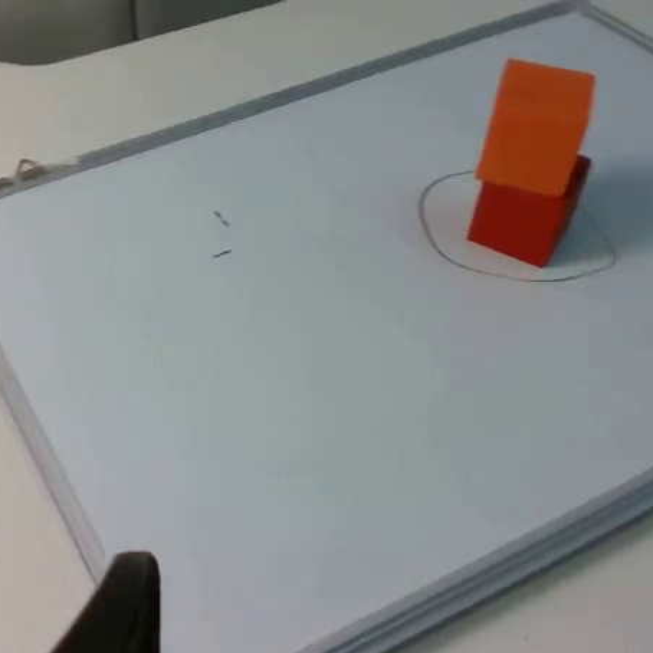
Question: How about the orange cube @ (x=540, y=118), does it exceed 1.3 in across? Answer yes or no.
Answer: Yes.

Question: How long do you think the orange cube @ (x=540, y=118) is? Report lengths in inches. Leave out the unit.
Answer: 2.7

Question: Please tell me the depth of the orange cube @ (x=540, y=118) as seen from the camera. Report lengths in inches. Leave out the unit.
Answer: 18.6

